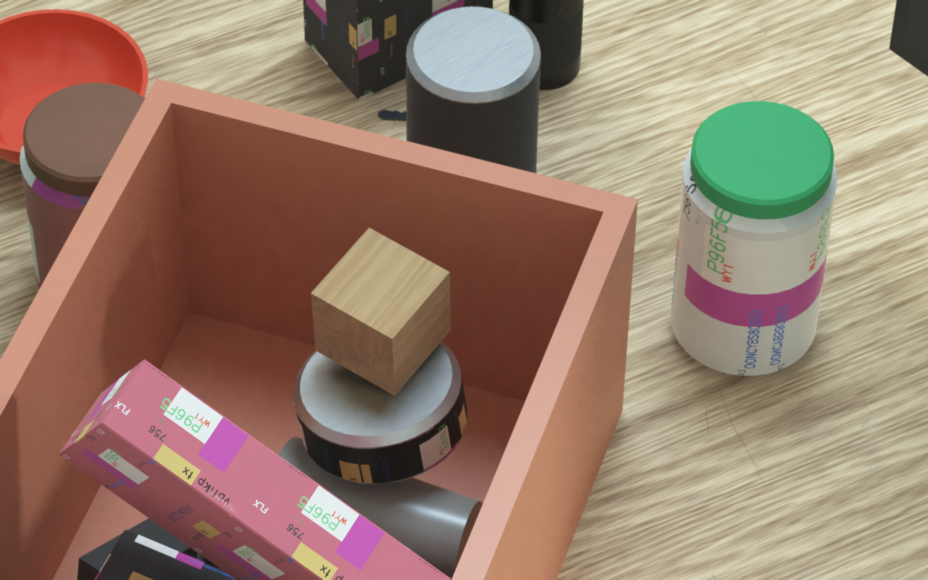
What depth would a depth sensor at the camera report for the cube near (381, 311)?

5.2 feet

What depth would a depth sensor at the camera report for the spot at (63, 521)?

5.5 feet

What depth would a depth sensor at the camera report for the spot at (221, 405)?

5.8 feet

What depth would a depth sensor at the camera report for the spot at (208, 285)?

5.8 feet

What depth would a depth sensor at the camera report for the jar near (752, 238)?

5.5 feet

What depth would a depth sensor at the camera report for the can near (380, 420)?

5.3 feet

